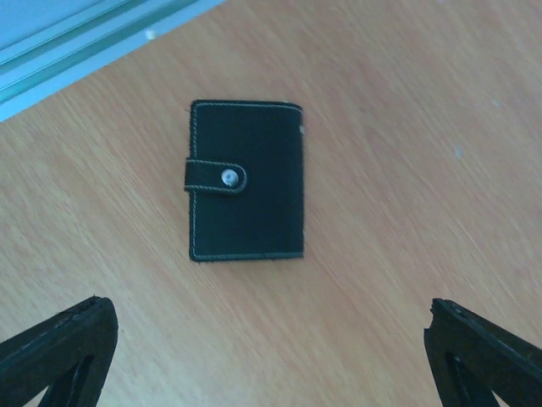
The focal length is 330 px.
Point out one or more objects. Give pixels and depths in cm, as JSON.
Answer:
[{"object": "card holder", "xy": [246, 181], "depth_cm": 21.8}]

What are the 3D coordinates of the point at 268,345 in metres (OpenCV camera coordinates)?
(0.000, 0.098, 0.224)

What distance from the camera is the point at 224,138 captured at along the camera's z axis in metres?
0.22

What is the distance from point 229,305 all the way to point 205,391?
0.183 feet

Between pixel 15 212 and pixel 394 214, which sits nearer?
pixel 15 212

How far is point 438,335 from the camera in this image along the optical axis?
87 millimetres

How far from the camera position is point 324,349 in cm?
23.0

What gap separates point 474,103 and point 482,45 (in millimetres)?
57

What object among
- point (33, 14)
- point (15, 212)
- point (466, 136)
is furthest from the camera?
point (466, 136)

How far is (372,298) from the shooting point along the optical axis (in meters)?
0.24

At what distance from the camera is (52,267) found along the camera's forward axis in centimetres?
20.8

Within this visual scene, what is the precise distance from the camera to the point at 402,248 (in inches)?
9.89

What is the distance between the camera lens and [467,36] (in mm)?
290

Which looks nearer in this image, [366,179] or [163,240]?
[163,240]

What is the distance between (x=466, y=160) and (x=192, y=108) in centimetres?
22.2

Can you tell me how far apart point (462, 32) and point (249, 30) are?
19.1 cm

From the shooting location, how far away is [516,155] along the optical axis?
0.28 m

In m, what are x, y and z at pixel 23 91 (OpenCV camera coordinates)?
(-0.166, -0.074, 0.222)
